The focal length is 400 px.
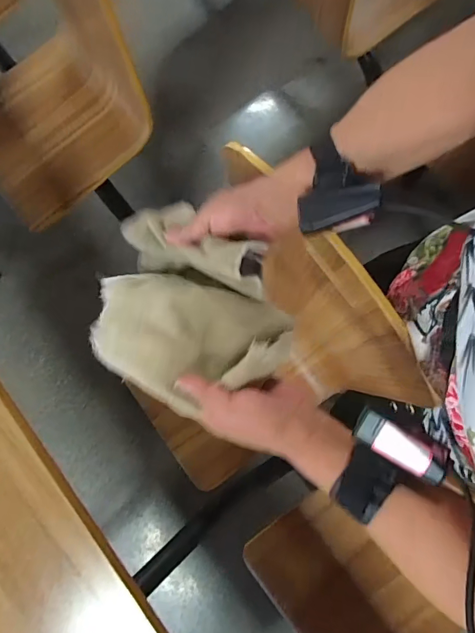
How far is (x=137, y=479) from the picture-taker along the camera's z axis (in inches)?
50.49

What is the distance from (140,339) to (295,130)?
50.52 inches

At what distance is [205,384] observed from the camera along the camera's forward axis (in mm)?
353

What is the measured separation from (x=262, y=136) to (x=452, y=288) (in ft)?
4.122

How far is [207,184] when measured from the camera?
5.108 feet

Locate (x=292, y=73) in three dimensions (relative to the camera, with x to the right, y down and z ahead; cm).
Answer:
(19.8, -88.1, 146.3)

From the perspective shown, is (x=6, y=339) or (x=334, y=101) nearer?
(x=6, y=339)

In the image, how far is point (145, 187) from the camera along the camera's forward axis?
59.80 inches

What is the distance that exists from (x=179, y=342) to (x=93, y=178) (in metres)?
0.768

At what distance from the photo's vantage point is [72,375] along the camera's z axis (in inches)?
52.45

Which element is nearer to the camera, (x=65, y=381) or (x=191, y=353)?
(x=191, y=353)

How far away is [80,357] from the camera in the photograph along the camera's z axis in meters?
1.377

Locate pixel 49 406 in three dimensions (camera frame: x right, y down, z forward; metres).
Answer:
(-0.587, 0.281, 1.263)

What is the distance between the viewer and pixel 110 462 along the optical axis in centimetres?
128.2

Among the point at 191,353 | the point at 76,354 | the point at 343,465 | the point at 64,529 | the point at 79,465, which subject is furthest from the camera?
the point at 76,354

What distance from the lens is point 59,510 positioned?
53.6cm

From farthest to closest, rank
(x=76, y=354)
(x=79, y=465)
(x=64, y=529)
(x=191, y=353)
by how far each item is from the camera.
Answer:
(x=76, y=354) > (x=79, y=465) > (x=64, y=529) > (x=191, y=353)

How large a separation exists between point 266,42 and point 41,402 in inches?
55.30

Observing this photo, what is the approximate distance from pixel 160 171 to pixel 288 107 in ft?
1.651

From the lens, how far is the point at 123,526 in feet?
4.036

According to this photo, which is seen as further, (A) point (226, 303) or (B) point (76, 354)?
(B) point (76, 354)

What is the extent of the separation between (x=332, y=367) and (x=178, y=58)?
4.015 ft

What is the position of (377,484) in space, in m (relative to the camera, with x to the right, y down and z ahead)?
(0.109, 0.130, 0.314)
